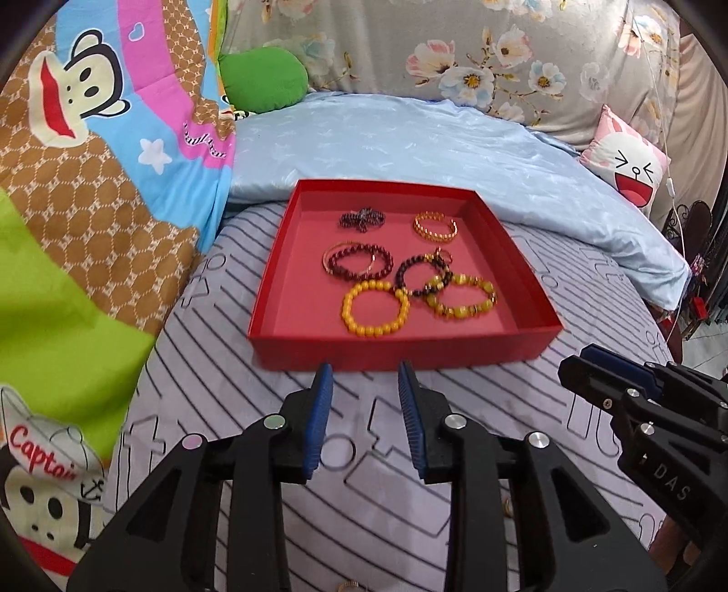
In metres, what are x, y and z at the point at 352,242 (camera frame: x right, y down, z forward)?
(-0.013, -0.062, 0.317)

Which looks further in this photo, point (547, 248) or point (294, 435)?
point (547, 248)

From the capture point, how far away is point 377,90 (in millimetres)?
862

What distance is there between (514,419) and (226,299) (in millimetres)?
278

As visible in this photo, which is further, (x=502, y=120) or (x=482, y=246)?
(x=502, y=120)

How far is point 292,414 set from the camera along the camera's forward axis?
0.085 meters

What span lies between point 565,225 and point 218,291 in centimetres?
51.0

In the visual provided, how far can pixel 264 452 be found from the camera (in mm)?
63

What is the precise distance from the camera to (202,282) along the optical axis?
0.263 meters

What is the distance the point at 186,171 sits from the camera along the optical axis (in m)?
0.328

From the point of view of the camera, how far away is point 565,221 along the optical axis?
1.215 ft

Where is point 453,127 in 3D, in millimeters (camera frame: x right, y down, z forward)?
(268, -503, 697)

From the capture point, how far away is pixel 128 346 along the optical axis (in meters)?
0.199

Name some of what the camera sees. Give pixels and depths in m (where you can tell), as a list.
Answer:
- bracelets (376,308)
- red tray (400,353): 0.187 m

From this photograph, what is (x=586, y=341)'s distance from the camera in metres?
0.238

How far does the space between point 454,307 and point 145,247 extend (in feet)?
1.167

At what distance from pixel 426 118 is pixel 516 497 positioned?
0.904 m

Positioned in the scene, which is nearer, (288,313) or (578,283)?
(288,313)
